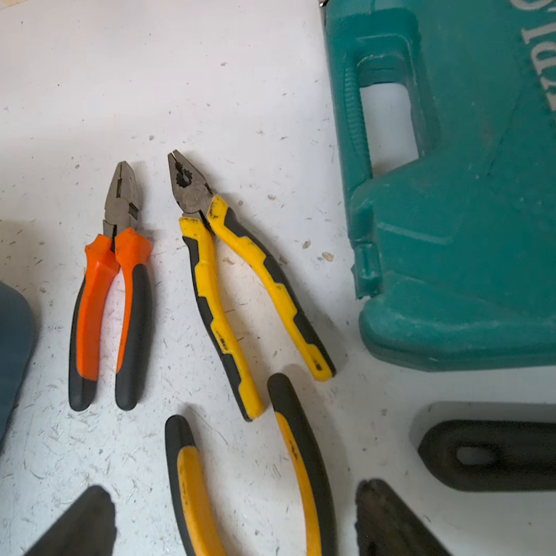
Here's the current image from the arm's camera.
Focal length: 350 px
### Along the direction of approach, how far does the green tool case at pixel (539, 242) lie ahead of the tips? Tell me briefly.
6.0 cm ahead.

### What's the horizontal offset of the green tool case from the tool tip in this view? Tell me briefly.
Estimate: 10.5 cm right.

### Which side of the fingers is the orange combination pliers at pixel (118, 249) on, and how far over? Tell me briefly.
It's 7.7 cm left.

### Figure out the distance from the fingertips to the yellow-handled pliers at pixel (208, 216). Tell me briefly.
Looks like 16.5 cm.

### How far is the orange combination pliers at pixel (118, 249) from the tool's pointing line, up or down, in the wrist camera image? Tell me briefly.
Estimate: 1.8 cm up.

